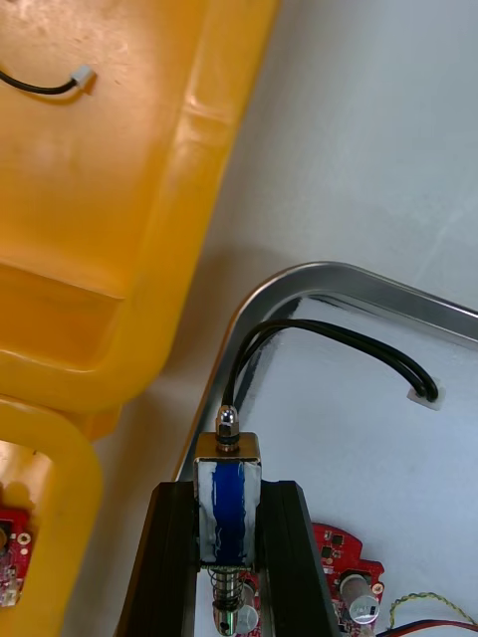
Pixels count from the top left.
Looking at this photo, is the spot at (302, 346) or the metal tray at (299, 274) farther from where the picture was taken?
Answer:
the spot at (302, 346)
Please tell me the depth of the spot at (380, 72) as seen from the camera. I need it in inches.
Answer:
around 6.4 in
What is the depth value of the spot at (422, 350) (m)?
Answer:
around 0.192 m
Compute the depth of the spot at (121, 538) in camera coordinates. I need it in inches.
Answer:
around 8.2 in
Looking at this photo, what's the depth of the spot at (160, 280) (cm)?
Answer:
around 11.1 cm
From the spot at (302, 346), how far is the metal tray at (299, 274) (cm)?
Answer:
around 4.9 cm
